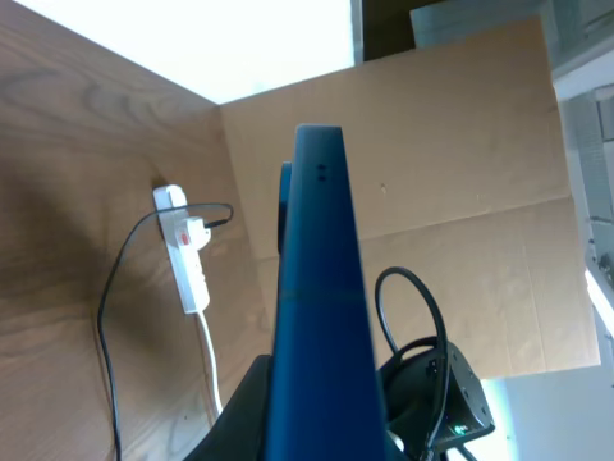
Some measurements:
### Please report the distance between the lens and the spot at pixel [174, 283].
Its depth is about 649 millimetres.

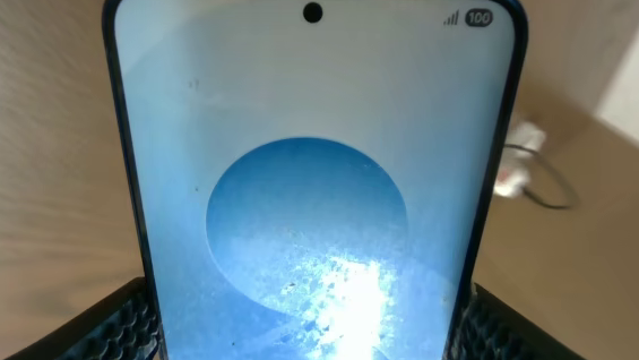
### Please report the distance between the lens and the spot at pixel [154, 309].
Its depth is about 92 millimetres.

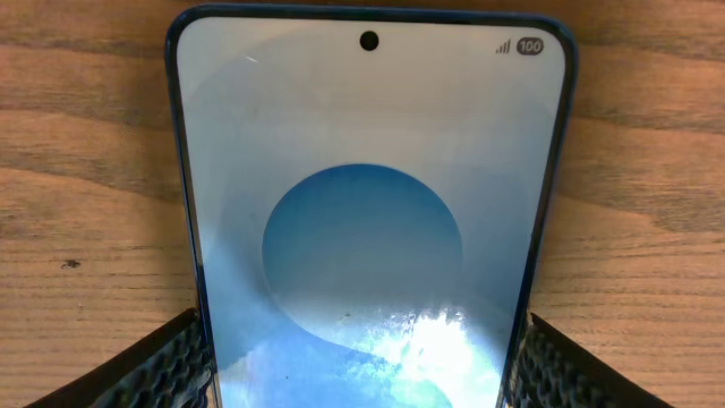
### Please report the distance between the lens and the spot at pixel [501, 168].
Its depth is about 68 millimetres.

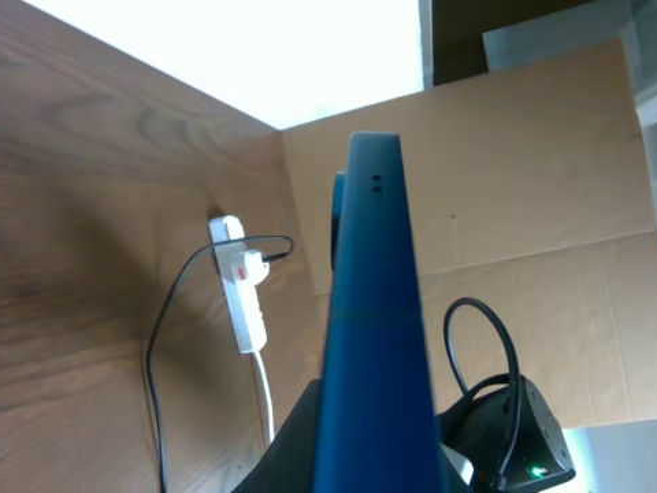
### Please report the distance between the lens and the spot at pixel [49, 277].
Its depth is about 387 millimetres.

